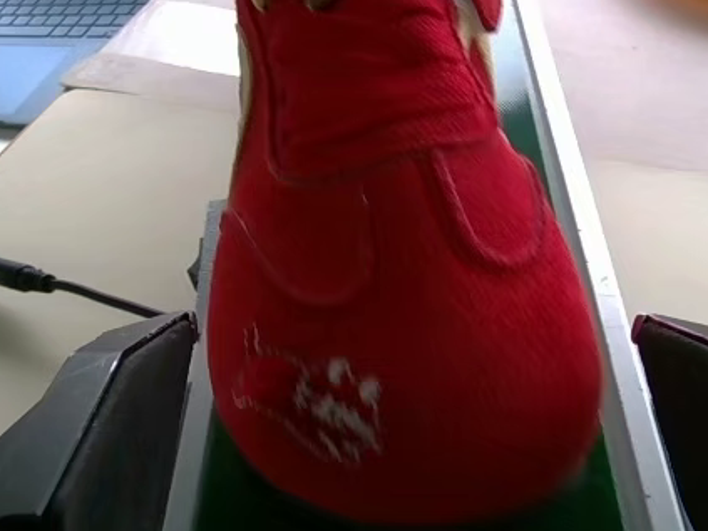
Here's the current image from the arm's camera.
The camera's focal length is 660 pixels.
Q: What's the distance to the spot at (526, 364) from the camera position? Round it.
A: 9 centimetres
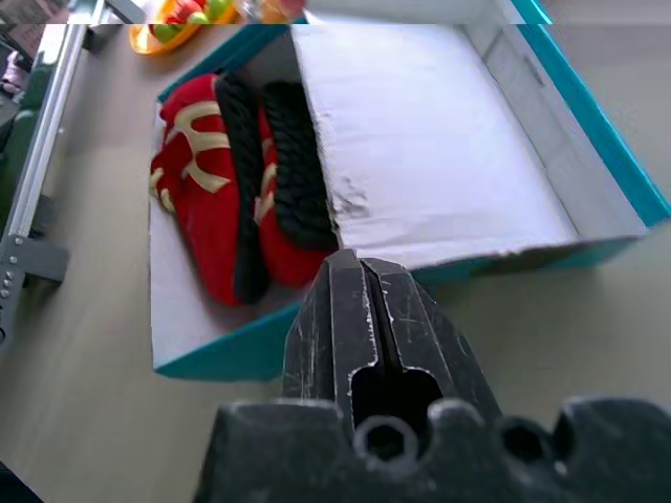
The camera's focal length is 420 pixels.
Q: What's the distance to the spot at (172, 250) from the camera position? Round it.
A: 27 centimetres
